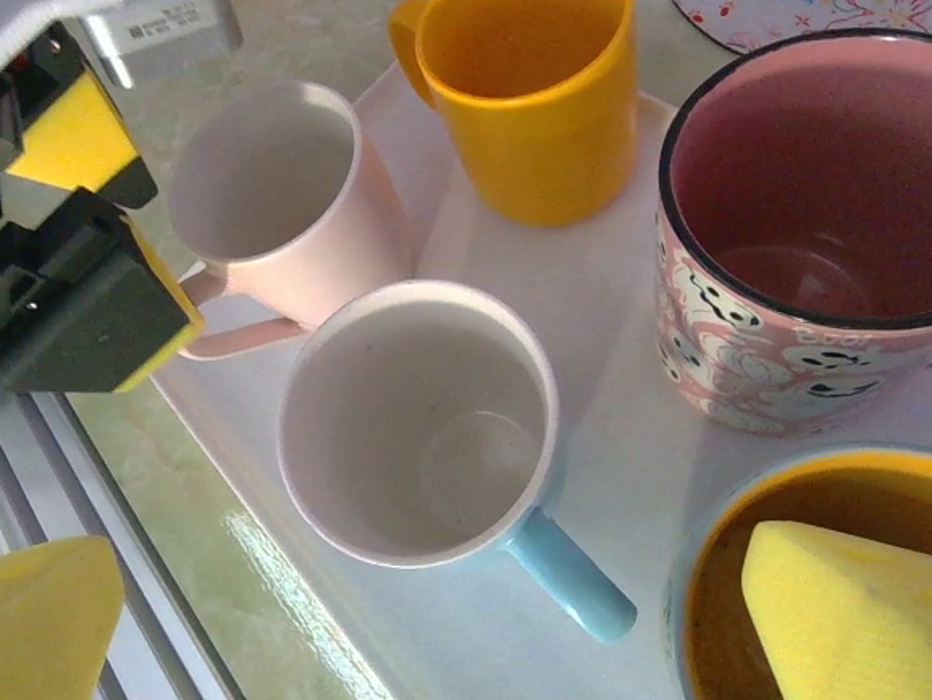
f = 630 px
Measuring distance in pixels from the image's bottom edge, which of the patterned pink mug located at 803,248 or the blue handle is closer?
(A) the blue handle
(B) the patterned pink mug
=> (A)
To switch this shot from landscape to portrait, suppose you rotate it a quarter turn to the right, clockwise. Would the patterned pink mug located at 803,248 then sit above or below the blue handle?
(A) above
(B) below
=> (B)
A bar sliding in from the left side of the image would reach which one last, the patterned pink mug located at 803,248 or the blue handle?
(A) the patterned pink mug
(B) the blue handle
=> (A)
